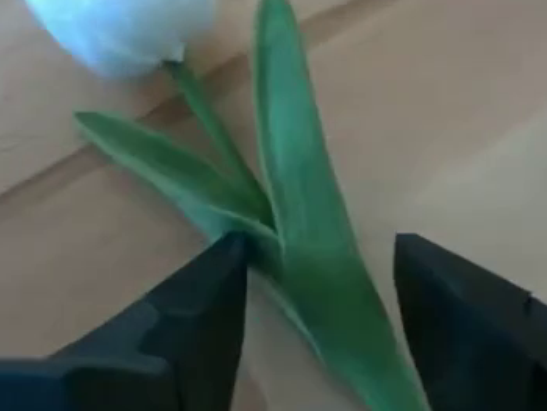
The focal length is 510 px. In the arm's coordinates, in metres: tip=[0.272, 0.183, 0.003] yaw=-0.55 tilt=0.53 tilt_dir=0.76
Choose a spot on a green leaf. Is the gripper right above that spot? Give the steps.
Green leaf: pixel (325, 283)
Where the gripper would land: (323, 253)
Error right in the picture ≈ -0.001 m
Error up in the picture ≈ -0.006 m
Picture right, in the arm's axes = (cos(yaw), sin(yaw)) = (cos(-0.55), sin(-0.55)) = (0.853, -0.523)
Picture up, in the arm's axes = (-sin(yaw), cos(yaw)) = (0.523, 0.853)
Move = error right * picture right + error up * picture up = -0.001 * (0.853, -0.523) + (-0.006) * (0.523, 0.853) = (-0.004, -0.005) m
Goal = tip + move = (0.272, 0.183) + (-0.004, -0.005) = (0.268, 0.178) m
Distance to move = sqrt((-0.004)^2 + (-0.005)^2) = 0.006 m
Lined up (within 0.02 m)? 0.006 < 0.02, so yes
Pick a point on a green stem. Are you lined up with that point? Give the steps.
Green stem: pixel (186, 82)
Where the gripper would land: (323, 253)
Error right in the picture ≈ -0.029 m
Error up in the picture ≈ 0.038 m
Picture right, in the arm's axes = (cos(yaw), sin(yaw)) = (cos(-0.55), sin(-0.55)) = (0.853, -0.523)
Picture up, in the arm's axes = (-sin(yaw), cos(yaw)) = (0.523, 0.853)
Move = error right * picture right + error up * picture up = -0.029 * (0.853, -0.523) + 0.038 * (0.523, 0.853) = (-0.005, 0.048) m
Goal = tip + move = (0.272, 0.183) + (-0.005, 0.048) = (0.267, 0.231) m
Distance to move = sqrt((-0.005)^2 + 0.048^2) = 0.048 m
Lined up (within 0.02 m)? 0.048 >= 0.02, so no
